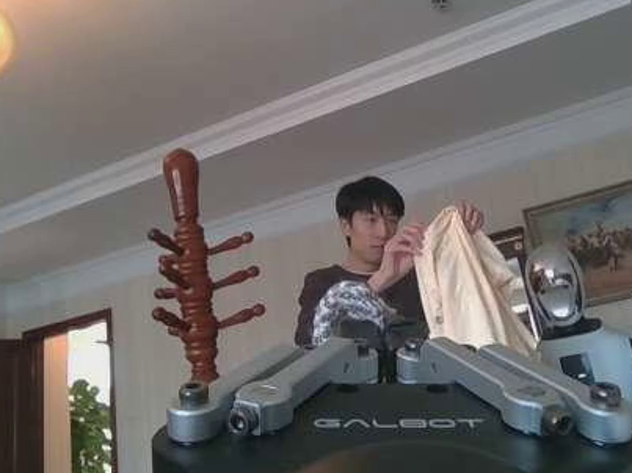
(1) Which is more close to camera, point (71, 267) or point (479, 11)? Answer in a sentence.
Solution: Point (479, 11) is nearer the lens.
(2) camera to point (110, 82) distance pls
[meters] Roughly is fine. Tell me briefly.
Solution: Somewhere near 2.8 meters.
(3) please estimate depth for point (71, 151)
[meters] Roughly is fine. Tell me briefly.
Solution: 3.3 meters from the camera.
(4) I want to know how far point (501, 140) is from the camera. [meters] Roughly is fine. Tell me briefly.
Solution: Looks like 3.6 meters.
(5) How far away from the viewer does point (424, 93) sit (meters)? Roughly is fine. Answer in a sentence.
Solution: Its depth is about 3.0 meters.
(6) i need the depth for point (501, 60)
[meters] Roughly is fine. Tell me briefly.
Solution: 2.8 meters or so.
